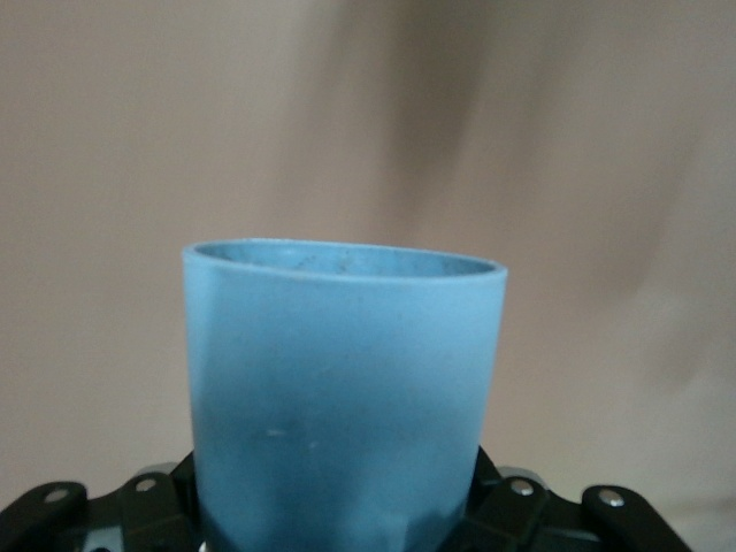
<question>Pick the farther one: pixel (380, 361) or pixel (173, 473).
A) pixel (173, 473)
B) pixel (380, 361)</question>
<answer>A</answer>
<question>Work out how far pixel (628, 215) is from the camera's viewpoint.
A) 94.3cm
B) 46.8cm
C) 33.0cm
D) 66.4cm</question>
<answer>B</answer>
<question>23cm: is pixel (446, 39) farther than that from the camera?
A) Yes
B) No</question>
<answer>A</answer>
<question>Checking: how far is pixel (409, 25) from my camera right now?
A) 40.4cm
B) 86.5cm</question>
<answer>A</answer>
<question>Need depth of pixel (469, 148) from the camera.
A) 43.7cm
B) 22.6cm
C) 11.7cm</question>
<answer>A</answer>
